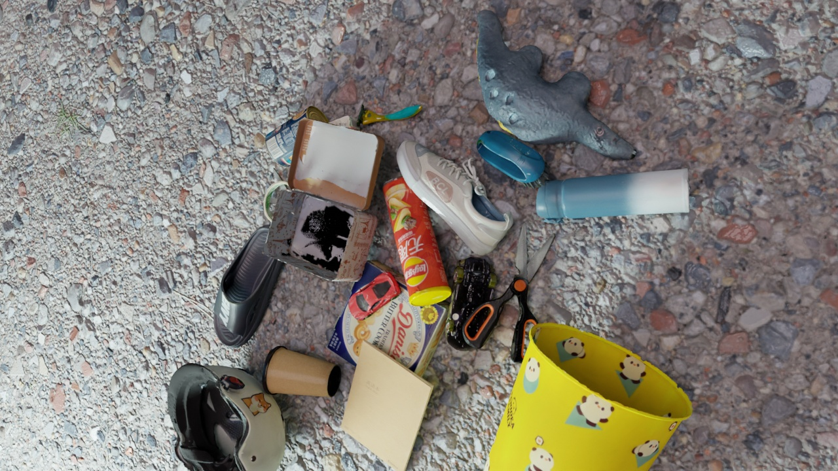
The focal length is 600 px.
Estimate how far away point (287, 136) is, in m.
1.10
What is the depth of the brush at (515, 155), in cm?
94.6
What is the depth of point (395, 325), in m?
1.04
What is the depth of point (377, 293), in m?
1.02
